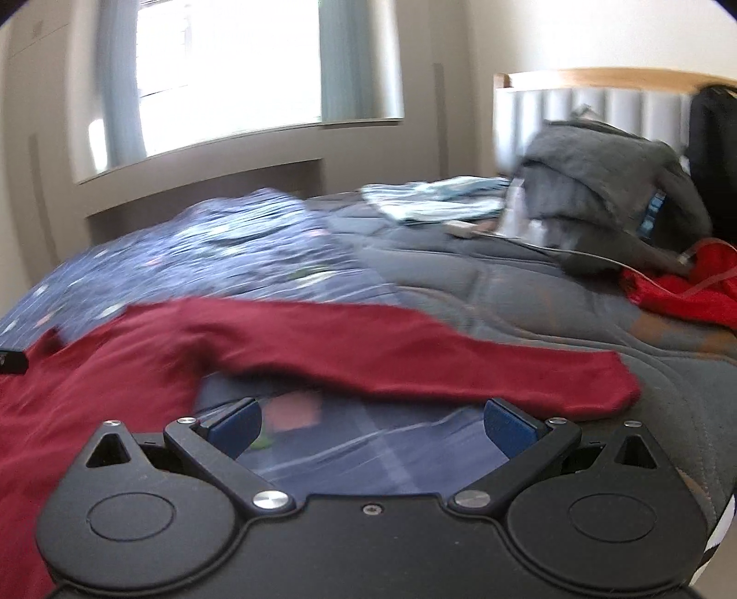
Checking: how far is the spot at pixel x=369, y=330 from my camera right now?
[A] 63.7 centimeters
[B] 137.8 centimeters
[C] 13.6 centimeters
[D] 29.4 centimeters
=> [D] 29.4 centimeters
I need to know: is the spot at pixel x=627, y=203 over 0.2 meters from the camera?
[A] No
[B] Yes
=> [B] Yes
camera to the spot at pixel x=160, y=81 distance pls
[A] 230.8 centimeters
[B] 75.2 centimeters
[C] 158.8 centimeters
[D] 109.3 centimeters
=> [C] 158.8 centimeters
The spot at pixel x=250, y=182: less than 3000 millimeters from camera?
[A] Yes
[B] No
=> [A] Yes
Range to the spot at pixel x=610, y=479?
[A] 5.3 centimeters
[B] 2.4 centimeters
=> [A] 5.3 centimeters
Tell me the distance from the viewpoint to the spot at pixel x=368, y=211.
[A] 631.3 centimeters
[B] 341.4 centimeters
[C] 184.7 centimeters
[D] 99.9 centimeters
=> [D] 99.9 centimeters
